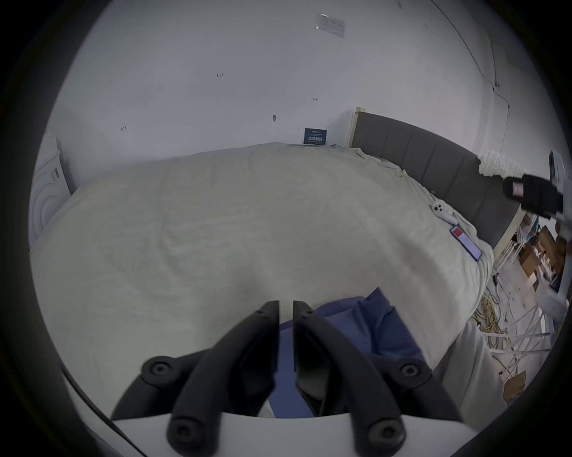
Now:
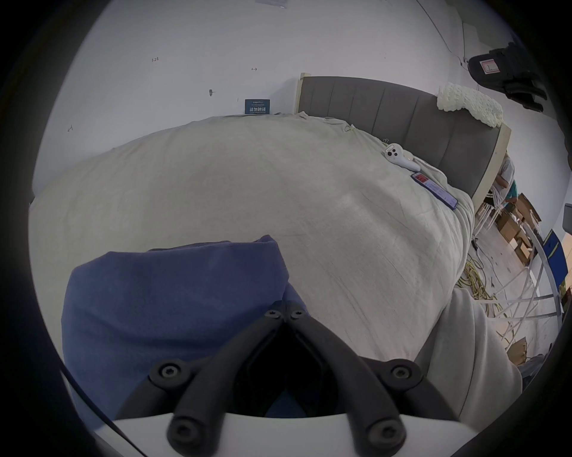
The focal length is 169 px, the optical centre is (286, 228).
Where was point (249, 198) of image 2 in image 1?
[360, 259]
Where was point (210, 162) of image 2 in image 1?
[315, 215]
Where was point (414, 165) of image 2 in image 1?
[453, 219]
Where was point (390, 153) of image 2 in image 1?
[436, 208]
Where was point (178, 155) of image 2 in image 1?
[278, 199]
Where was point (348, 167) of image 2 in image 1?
[409, 227]
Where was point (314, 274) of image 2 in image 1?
[401, 312]
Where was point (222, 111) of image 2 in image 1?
[284, 137]
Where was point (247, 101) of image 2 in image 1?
[306, 130]
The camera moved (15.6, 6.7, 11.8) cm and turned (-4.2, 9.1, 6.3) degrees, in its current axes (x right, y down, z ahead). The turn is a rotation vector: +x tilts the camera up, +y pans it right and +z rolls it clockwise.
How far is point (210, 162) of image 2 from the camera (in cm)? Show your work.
Same point in image 1: (315, 215)
Lens distortion: too large to triangulate
Depth ≈ 30.6 cm
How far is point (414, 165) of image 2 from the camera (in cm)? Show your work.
Same point in image 1: (453, 219)
Lens distortion: too large to triangulate
Depth ≈ 42.6 cm
